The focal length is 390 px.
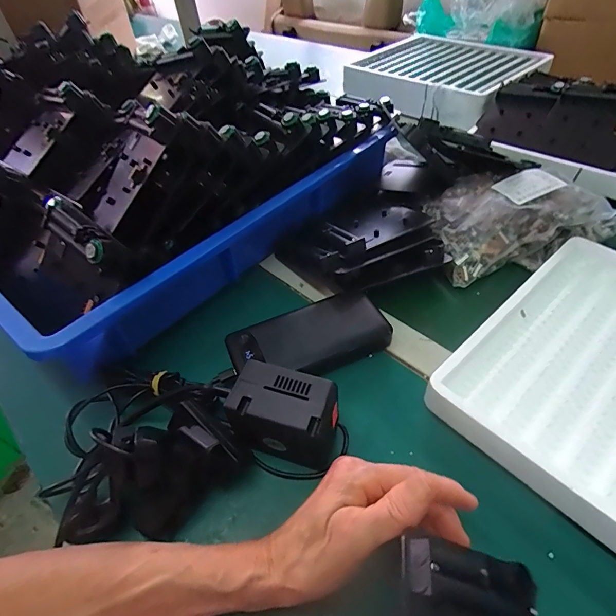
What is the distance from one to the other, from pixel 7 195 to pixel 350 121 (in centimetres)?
43.5

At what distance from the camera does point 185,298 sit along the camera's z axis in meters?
0.404

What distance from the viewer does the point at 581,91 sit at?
0.584 metres

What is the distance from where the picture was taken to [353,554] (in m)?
0.214

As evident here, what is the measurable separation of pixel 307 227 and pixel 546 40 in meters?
1.867

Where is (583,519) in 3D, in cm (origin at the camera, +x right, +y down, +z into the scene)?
(18.1, 13.9, 25.7)

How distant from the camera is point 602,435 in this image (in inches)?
11.73

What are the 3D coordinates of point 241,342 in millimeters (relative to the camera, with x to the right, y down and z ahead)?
(-64, 34, 379)

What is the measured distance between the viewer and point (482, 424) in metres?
0.298

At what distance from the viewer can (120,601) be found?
0.229 m

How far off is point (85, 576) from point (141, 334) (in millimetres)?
204

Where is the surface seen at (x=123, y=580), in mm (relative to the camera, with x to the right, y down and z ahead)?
(-111, 163, 234)

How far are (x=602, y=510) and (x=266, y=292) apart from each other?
35.3 centimetres

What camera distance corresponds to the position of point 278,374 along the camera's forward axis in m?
0.298

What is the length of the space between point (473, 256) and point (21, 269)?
51.4 centimetres

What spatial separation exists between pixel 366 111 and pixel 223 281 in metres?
0.331

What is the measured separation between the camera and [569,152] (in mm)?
580

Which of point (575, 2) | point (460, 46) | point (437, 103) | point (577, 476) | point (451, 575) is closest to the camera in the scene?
point (451, 575)

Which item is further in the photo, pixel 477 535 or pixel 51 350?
pixel 51 350

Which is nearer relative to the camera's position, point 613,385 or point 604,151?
point 613,385

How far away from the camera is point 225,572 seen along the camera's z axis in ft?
0.760

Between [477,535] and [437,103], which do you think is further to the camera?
[437,103]

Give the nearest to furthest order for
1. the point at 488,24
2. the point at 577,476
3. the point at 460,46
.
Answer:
the point at 577,476 < the point at 460,46 < the point at 488,24
